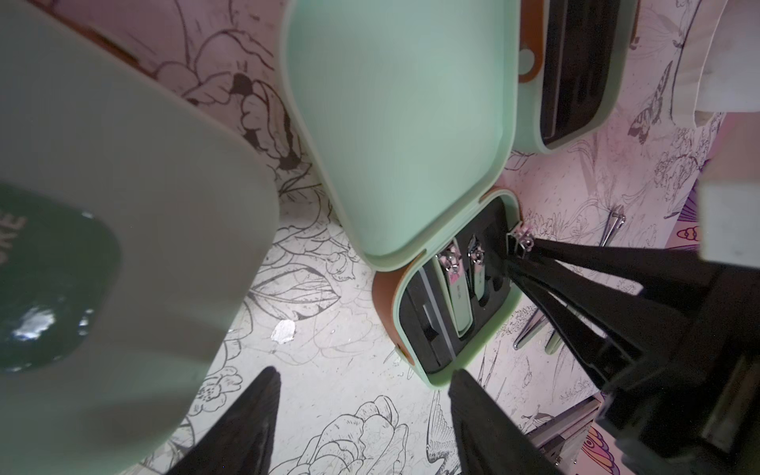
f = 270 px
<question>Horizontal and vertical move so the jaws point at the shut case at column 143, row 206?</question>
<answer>Left by 5.5 centimeters and up by 6.4 centimeters.</answer>
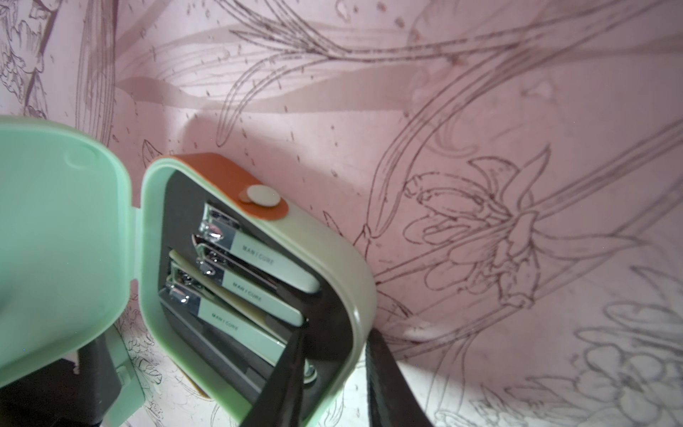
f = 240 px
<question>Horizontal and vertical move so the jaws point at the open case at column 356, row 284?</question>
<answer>Right by 0.6 centimeters and up by 3.1 centimeters.</answer>
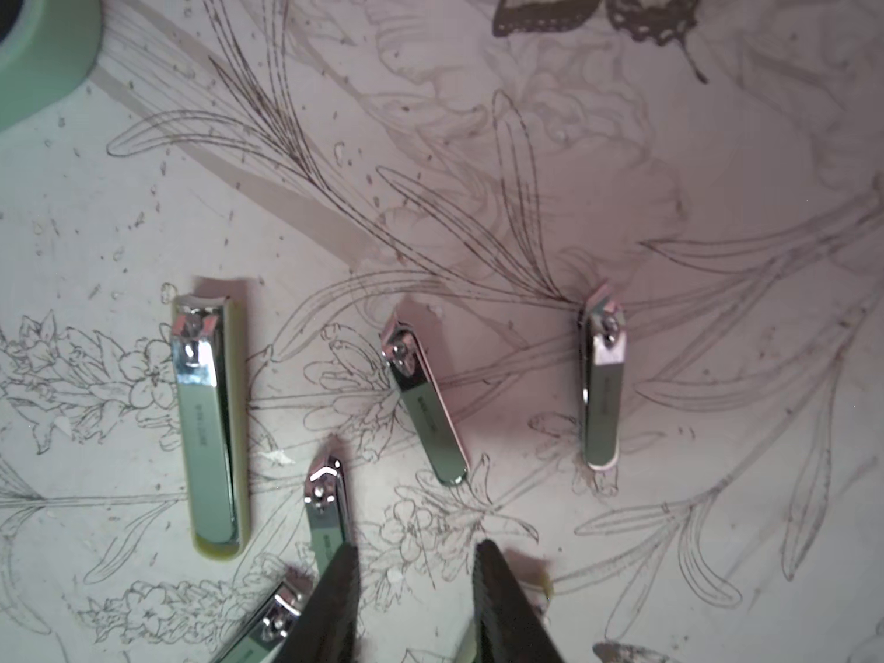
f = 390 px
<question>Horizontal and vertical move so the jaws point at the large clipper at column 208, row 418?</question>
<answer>Left by 6.6 centimeters and up by 1.3 centimeters.</answer>
